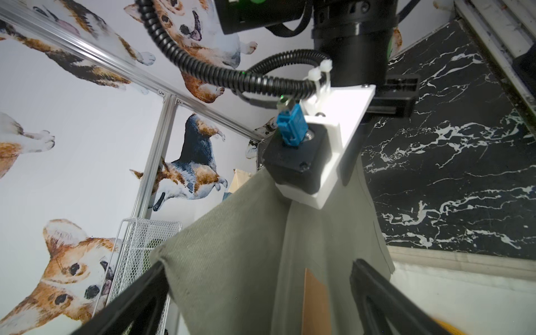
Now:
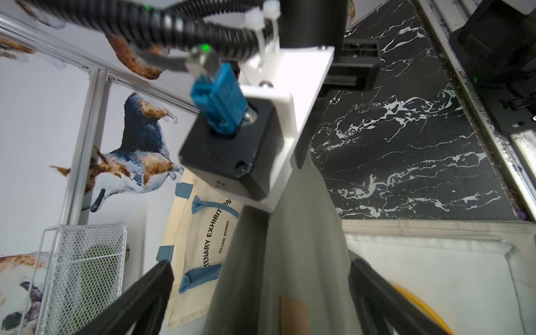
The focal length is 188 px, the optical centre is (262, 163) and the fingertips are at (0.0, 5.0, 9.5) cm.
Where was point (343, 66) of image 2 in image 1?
[383, 99]
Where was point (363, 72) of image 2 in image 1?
[401, 103]
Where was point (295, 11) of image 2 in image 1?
[343, 60]
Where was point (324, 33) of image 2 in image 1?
[367, 75]
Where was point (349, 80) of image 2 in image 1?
[389, 109]
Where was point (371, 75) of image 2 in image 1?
[408, 106]
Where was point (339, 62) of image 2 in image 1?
[380, 96]
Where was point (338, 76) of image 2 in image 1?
[379, 106]
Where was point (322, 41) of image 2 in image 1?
[365, 81]
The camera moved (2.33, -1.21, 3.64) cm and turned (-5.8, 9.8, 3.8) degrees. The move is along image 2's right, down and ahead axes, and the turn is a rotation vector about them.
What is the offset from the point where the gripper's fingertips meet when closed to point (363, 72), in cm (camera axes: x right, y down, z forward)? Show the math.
In image 1: (401, 103)
Lens distortion: small
Without the rotation = (401, 103) rotated by (5.8, -9.8, -3.8) degrees = (356, 81)
Disparity in y = 81 - 72 = 9 px, too small to triangulate
Estimated depth: about 10.7 cm
Right of the camera: about 5.8 cm
Down from the camera: about -4.9 cm
Offset = (right, down, depth) - fingertips = (5.8, -4.9, 10.7) - (0.0, 5.0, 9.5) = (5.8, -9.9, 1.2) cm
If I closed now, would that point be between the fingertips? no
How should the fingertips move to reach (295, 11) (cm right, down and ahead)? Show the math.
In image 1: (343, 60)
Lens distortion: small
Without the rotation = (343, 60) rotated by (5.8, -9.8, -3.8) degrees = (303, 36)
Disparity in y = 36 - 11 = 25 px
Pixels from centre = 36 - 163 = -127 px
Depth = (focal length * move down - pixels from centre * move ahead) / disparity = (188 * (-1.21) - (-127) * 3.64) / 25 = (-227.48 - (-462.28)) / 25 = 234.8 / 25 = 9.4 cm
Right of the camera: about 1.7 cm
Down from the camera: about -7.1 cm
Offset = (right, down, depth) - fingertips = (1.7, -7.1, 9.4) - (0.0, 5.0, 9.5) = (1.7, -12.1, -0.1) cm
If I closed now, would that point be between the fingertips? no
